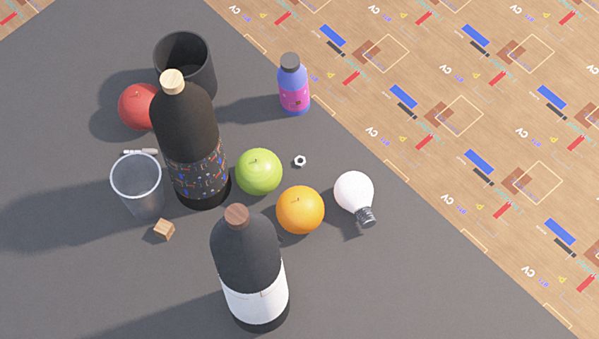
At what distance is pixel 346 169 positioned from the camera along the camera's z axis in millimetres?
1866

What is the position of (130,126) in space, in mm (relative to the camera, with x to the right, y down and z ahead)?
(-263, -68, 1888)

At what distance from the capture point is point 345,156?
1.877 metres

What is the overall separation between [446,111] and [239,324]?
3.961 feet

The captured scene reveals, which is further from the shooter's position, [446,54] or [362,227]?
[446,54]

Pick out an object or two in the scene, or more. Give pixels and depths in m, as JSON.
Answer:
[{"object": "plug", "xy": [147, 150], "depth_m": 1.891}, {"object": "cup", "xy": [139, 181], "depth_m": 1.845}]

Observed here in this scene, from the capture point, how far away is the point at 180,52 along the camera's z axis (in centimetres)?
193.5

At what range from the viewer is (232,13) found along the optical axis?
2984 mm

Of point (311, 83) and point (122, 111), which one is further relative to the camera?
point (311, 83)

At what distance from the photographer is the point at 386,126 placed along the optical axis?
2.807 metres

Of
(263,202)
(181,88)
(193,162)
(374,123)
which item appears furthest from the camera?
(374,123)

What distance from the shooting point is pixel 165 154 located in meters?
1.714

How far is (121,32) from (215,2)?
101.0cm

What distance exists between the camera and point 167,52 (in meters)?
1.915

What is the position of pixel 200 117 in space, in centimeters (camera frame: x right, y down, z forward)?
(-13.3, -7.0, 164.2)

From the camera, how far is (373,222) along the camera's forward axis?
178.6 cm

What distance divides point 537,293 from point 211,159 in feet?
3.636

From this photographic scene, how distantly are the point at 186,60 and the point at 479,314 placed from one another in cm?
62.3
